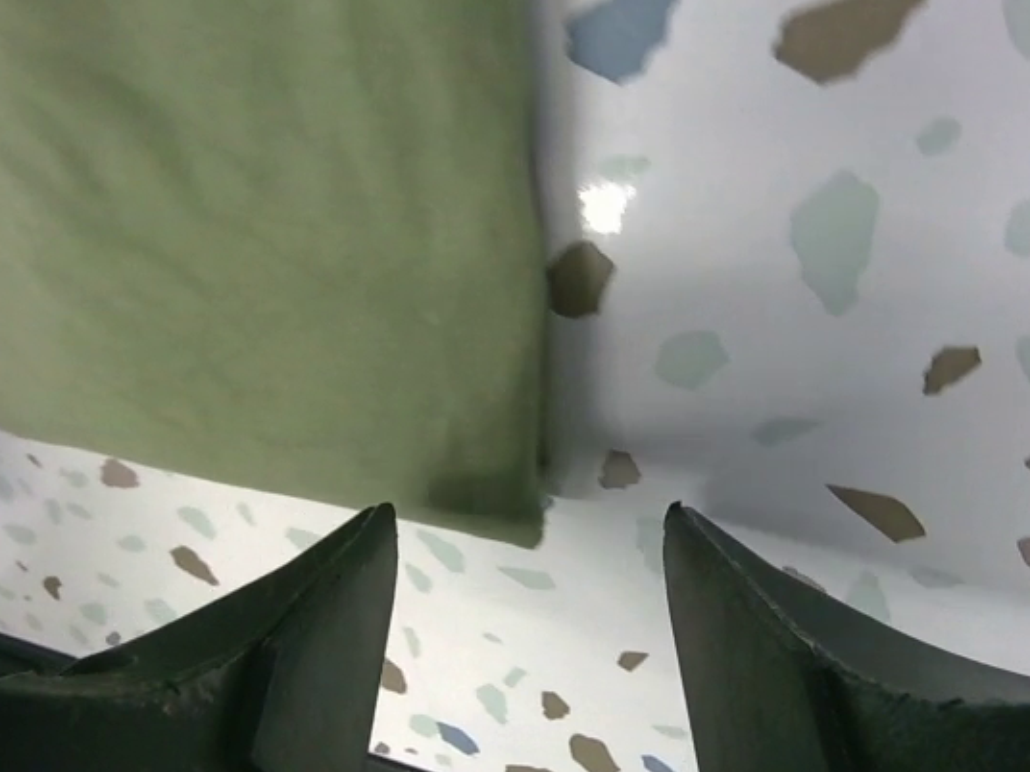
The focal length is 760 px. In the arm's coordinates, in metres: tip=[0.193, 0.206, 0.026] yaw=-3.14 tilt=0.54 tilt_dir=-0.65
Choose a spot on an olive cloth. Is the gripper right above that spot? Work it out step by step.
Olive cloth: pixel (223, 241)
Going straight down, the gripper lands at: (570, 471)
Gap right in the image ≈ -0.066 m
Gap up in the image ≈ 0.048 m
Image right, in the arm's axes = (cos(yaw), sin(yaw)) = (cos(-3.14), sin(-3.14)) = (-1.000, -0.002)
Image up, in the arm's axes = (-sin(yaw), cos(yaw)) = (0.002, -1.000)
Move = gap right × image right + gap up × image up = -0.066 × (-1.000, -0.002) + 0.048 × (0.002, -1.000) = (0.066, -0.048) m
Target = tip + move = (0.193, 0.206) + (0.066, -0.048) = (0.259, 0.158) m
Distance to move = √(0.066² + (-0.048)²) = 0.082 m
Lined up (within 0.02 m)? 0.082 ≥ 0.02, so no
